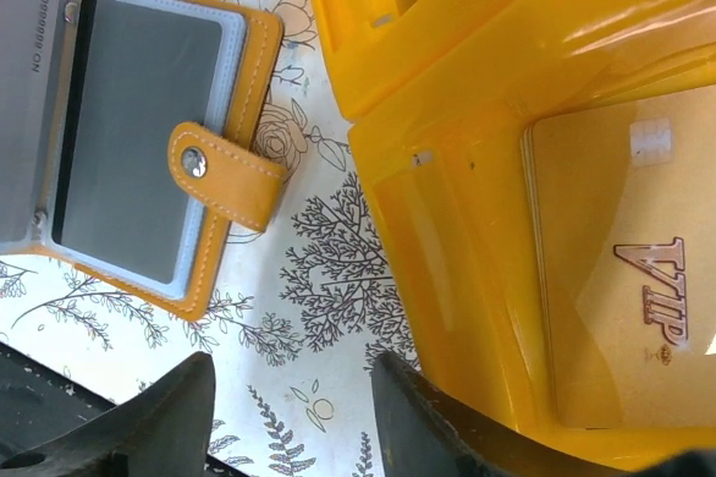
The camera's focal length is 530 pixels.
Input: Which vertical edge of the picture, right or left, is furthest from the pale VIP credit card located at (662,174)?
Output: left
Input: Gripper yanks the pale VIP credit card located at (662,174) sideways, camera view: which way does it go, right or left?
Output: left
